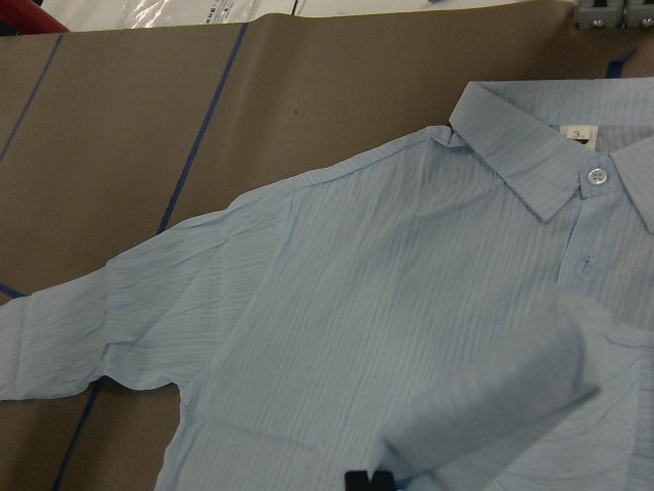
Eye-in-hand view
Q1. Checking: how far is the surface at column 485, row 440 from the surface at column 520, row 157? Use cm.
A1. approximately 24.1 centimeters

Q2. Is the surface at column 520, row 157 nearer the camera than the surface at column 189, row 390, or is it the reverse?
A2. the surface at column 520, row 157

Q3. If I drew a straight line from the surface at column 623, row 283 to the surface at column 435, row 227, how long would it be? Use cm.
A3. approximately 13.4 centimeters

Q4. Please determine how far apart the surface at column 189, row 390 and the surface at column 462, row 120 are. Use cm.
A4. approximately 33.9 centimeters

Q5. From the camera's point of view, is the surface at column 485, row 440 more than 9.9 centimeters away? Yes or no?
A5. yes

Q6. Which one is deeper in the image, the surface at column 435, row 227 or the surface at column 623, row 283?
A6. the surface at column 435, row 227

